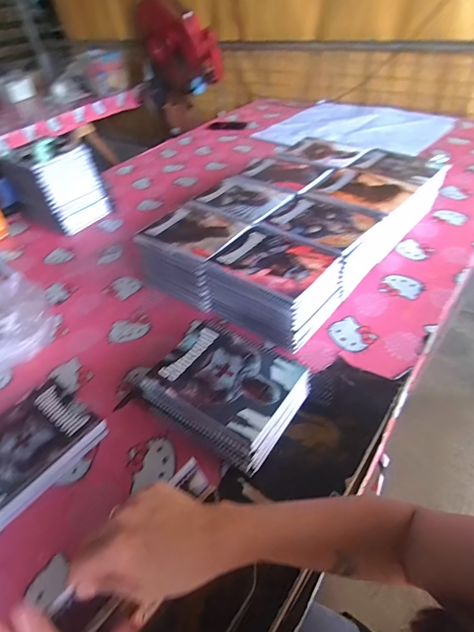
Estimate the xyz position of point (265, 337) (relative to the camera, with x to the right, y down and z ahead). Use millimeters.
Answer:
(53, 41, 703)

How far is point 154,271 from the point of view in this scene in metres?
0.82

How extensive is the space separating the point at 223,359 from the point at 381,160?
73.2 centimetres

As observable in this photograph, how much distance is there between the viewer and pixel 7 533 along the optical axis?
0.50m

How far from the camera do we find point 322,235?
749mm

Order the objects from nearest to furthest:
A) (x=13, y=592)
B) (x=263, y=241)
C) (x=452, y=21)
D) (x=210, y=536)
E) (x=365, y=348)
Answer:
(x=210, y=536)
(x=13, y=592)
(x=365, y=348)
(x=263, y=241)
(x=452, y=21)

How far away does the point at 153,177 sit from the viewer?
132.9 centimetres

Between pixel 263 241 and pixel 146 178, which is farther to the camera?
pixel 146 178

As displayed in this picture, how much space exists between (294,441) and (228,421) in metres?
0.12

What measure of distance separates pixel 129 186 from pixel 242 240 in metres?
0.71

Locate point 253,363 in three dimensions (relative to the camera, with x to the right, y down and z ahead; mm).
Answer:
(25, 72, 570)

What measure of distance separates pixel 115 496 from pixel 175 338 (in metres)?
0.30

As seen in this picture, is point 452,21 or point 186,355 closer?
point 186,355

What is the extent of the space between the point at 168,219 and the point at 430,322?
0.59 metres

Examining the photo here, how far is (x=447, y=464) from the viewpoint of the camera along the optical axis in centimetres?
147.9

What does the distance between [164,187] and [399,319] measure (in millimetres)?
881

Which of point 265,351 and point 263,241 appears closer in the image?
point 265,351

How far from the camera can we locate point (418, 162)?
3.067 feet

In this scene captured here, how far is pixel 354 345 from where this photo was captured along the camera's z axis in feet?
2.25

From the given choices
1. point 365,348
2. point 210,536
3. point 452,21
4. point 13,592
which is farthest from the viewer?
point 452,21

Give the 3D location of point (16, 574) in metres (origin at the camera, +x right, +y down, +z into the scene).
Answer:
(-0.272, 0.318, 0.464)

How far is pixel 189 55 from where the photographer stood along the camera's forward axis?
6.218 ft

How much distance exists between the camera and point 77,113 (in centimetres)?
225.1
